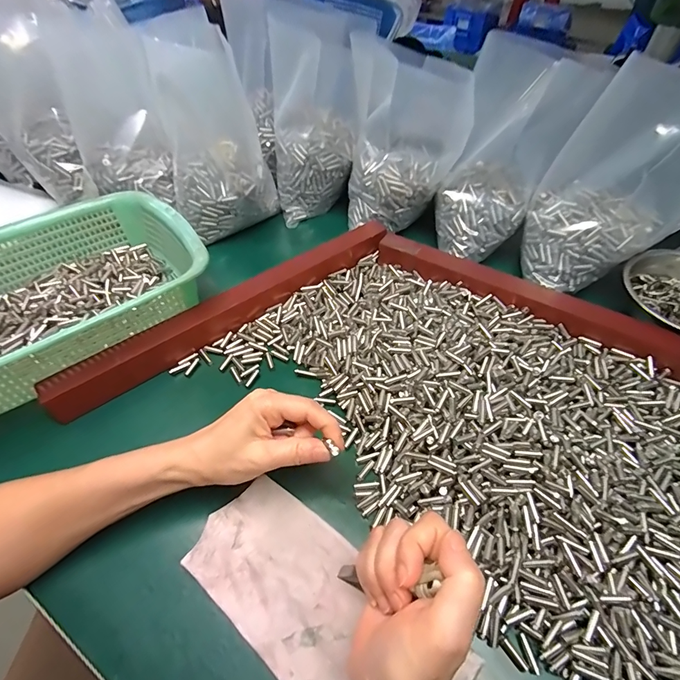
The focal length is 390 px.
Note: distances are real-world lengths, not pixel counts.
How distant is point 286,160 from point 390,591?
50.8 cm

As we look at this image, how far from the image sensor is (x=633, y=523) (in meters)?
0.28

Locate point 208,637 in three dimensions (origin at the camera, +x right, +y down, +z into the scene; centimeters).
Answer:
(-8.7, 19.6, 25.4)

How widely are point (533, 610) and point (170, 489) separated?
0.26 meters

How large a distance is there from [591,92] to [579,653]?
1.445 ft

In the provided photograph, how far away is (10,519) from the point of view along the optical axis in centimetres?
24.7

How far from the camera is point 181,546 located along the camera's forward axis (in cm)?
29.0

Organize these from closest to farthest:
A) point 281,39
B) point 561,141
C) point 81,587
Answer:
point 81,587, point 561,141, point 281,39

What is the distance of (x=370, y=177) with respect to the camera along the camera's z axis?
48.6 cm

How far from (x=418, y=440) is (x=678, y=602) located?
0.20m

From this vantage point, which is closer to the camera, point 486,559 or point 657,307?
point 486,559

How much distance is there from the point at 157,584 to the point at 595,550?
0.31 m

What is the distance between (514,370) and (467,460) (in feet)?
0.38

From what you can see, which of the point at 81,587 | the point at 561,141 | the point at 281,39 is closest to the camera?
the point at 81,587

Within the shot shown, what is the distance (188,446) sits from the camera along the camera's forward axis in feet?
0.91

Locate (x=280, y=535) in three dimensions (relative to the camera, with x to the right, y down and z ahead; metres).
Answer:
(-0.045, 0.148, 0.293)

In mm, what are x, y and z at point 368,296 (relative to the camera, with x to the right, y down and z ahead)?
(33, -50, 443)

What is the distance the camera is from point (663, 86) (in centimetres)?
32.3

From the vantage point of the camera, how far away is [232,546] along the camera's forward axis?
28.4 centimetres

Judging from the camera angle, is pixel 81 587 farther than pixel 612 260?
No

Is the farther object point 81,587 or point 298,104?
point 298,104

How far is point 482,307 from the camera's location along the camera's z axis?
42.0 cm

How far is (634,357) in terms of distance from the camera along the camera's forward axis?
378 mm
